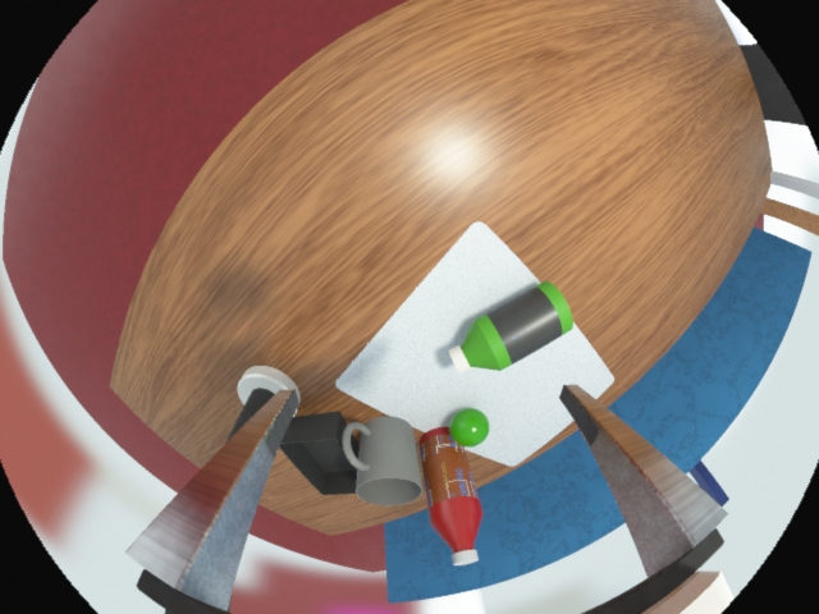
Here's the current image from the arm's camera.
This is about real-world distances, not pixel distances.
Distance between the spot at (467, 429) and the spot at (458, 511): 4.3 in
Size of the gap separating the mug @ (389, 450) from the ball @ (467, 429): 2.1 in
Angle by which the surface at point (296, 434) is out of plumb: 0 degrees
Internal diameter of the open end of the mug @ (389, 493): 3.2 in
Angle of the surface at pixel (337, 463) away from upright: 90 degrees
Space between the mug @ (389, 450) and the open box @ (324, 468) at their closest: 0.5 in
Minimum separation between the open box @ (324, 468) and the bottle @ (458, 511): 3.7 in
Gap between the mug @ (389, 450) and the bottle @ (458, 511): 0.4 in
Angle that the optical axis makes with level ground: 65 degrees
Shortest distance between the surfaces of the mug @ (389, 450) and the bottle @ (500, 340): 5.0 in
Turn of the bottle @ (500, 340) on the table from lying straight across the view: 29 degrees
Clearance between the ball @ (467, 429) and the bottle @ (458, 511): 0.2 in
